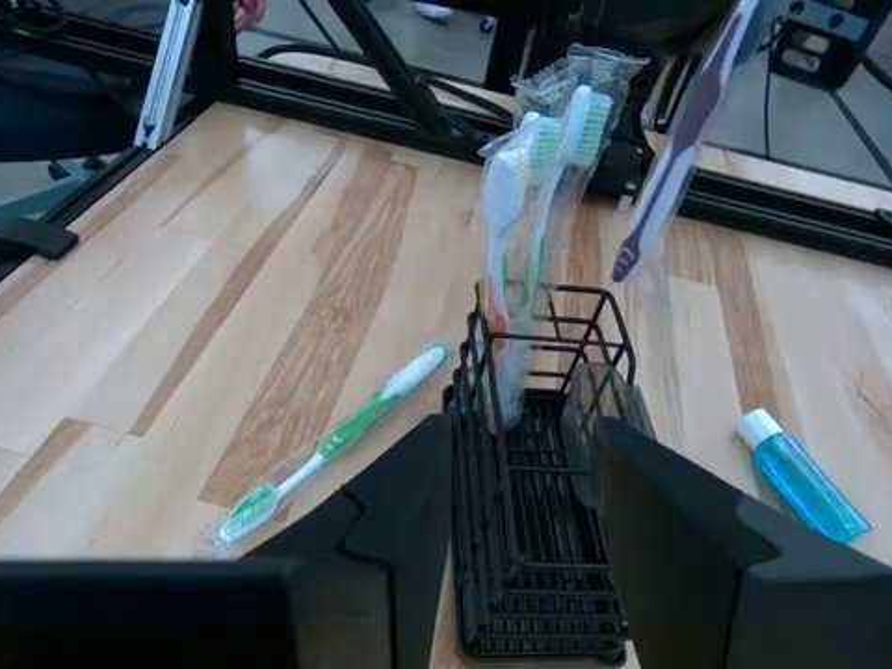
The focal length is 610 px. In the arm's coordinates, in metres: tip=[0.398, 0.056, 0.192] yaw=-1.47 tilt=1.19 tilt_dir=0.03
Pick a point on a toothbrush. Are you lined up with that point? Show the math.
Toothbrush: pixel (255, 508)
Going straight down, the gripper lands: below the picture
Offset right in the picture ~ -0.084 m
Offset up in the picture ~ 0.098 m
Picture right, in the arm's axes = (cos(yaw), sin(yaw)) = (cos(-1.47), sin(-1.47)) = (0.101, -0.995)
Picture up, in the arm's axes = (-sin(yaw), cos(yaw)) = (0.995, 0.101)
Move = offset right * picture right + offset up * picture up = -0.084 * (0.101, -0.995) + 0.098 * (0.995, 0.101) = (0.089, 0.093) m
New position = tip + move = (0.398, 0.056) + (0.089, 0.093) = (0.487, 0.149) m
Length of the move = sqrt(0.089**2 + 0.093**2) = 0.129 m
Lined up (within 0.02 m)? 0.129 >= 0.02, so no
